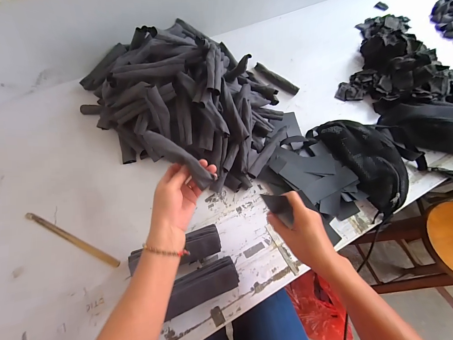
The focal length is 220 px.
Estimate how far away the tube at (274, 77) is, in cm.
75.0
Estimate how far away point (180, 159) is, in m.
0.393
